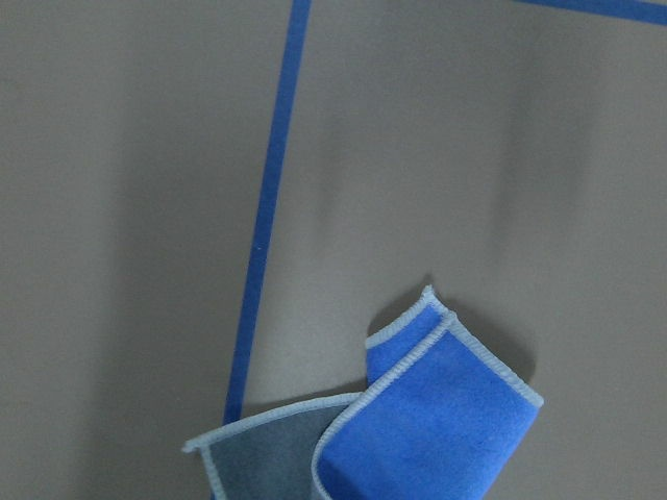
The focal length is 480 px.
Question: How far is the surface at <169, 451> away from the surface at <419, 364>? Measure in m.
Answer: ~0.164 metres.

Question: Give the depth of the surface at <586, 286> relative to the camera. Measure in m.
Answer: ~0.270 metres.

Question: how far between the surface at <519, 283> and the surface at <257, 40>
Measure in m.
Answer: ~0.199 metres.

